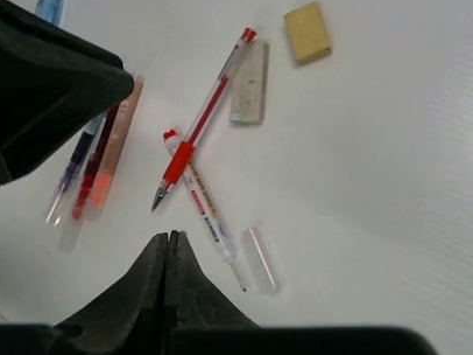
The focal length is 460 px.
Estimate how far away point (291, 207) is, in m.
0.286
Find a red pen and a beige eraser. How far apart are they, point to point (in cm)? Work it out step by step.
Red pen: pixel (177, 164), depth ~ 31.1 cm
Beige eraser: pixel (304, 22), depth ~ 28.3 cm
Difference in the image plane ~ 11.6 cm
Depth difference = 31.1 - 28.3 = 2.8 cm
Total distance = sqrt(difference in the image plane**2 + depth difference**2) = sqrt(11.6**2 + 2.8**2) = 11.9 cm
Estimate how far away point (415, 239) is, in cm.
25.0
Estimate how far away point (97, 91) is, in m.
0.221
